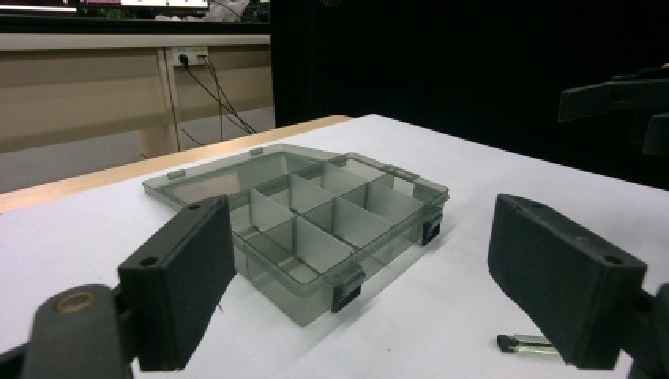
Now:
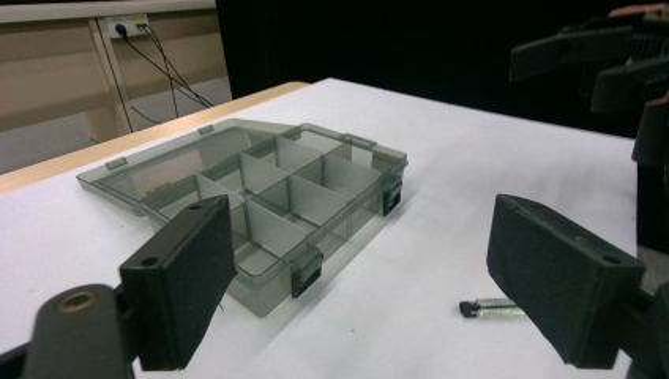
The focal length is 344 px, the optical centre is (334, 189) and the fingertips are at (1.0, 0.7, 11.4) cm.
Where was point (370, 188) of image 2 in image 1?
[411, 217]
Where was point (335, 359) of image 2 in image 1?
[370, 374]
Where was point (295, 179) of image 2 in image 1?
[341, 201]
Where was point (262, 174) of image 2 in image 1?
[310, 195]
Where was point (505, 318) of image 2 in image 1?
[543, 357]
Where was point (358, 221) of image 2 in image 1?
[398, 248]
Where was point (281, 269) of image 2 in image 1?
[324, 283]
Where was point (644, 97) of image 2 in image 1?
out of view
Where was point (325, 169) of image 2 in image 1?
[369, 196]
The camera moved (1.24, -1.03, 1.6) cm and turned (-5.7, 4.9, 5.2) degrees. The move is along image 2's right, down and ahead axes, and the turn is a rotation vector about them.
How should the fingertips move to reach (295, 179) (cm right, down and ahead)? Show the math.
Match in image 1: (341, 201)
Lens distortion: small
With the camera's turn undone = (341, 201) rotated by (5.7, -4.9, -5.2) degrees = (311, 167)
Parallax in x = 311 - 295 = 16 px
Pixels from centre = 311 - 334 = -23 px
Depth = (focal length · move right - pixels from centre · move ahead) / parallax = (344 · 1.24 - (-23) · 1.6) / 16 = (426.56 - (-36.8)) / 16 = 463.36 / 16 = 29.0 cm
Right of the camera = (x - centre x) · depth / focal length = (295 - 334) · 29.0 / 344 = -3.3 cm
Down from the camera = (y - centre y) · depth / focal length = (179 - 189) · 29.0 / 344 = -0.8 cm
From the fingertips = (right, down, depth) - fingertips = (-3.3, -0.8, 29.0) - (1.0, 0.7, 11.4) = (-4.3, -1.5, 17.6) cm
Between the fingers? no
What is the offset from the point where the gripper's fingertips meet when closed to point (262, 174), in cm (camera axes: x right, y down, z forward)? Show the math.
Match in image 1: (310, 195)
Lens distortion: small
With the camera's turn undone = (310, 195) rotated by (5.7, -4.9, -5.2) degrees = (279, 164)
Parallax in x = 279 - 262 = 17 px
Pixels from centre = 279 - 334 = -55 px
Depth = (focal length · move right - pixels from centre · move ahead) / parallax = (344 · 1.24 - (-55) · 1.6) / 17 = (426.56 - (-88)) / 17 = 514.56 / 17 = 30.3 cm
Right of the camera = (x - centre x) · depth / focal length = (262 - 334) · 30.3 / 344 = -6.3 cm
Down from the camera = (y - centre y) · depth / focal length = (174 - 189) · 30.3 / 344 = -1.3 cm
From the fingertips = (right, down, depth) - fingertips = (-6.3, -1.3, 30.3) - (1.0, 0.7, 11.4) = (-7.3, -2.0, 18.9) cm
Between the fingers? no
